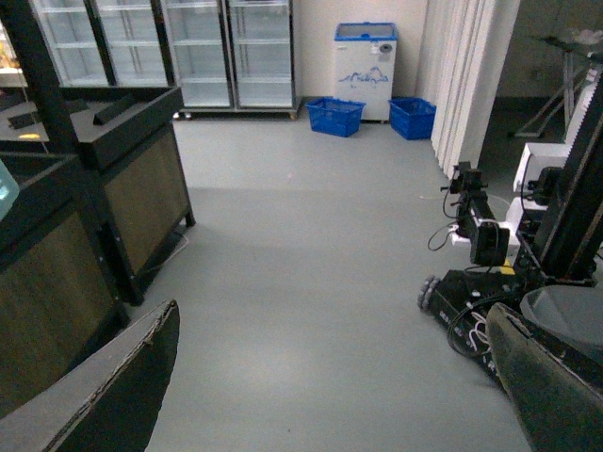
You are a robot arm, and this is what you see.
[request] Which of the spot at x=12, y=261 and the spot at x=541, y=405 is at the front, depth-wise?
[reply] spot at x=541, y=405
[request] Depth to the spot at x=545, y=347, please. Measure in cm. Just the number.
[reply] 7.9
[request] So how far away from us is the spot at x=570, y=438 in this picture (cm)? Just the number.
[reply] 7.4
[request] How far are the spot at x=570, y=438 and the spot at x=545, y=347 from each other (cm)? Just the number.
[reply] 1.7
[request] Find the distance between the spot at x=571, y=406 and the camera. Measure in cm. Just the number.
[reply] 7.3
[request] Between the spot at x=562, y=363 and the spot at x=541, y=405, what's the distance (cm)? Just the number.
[reply] 1.3
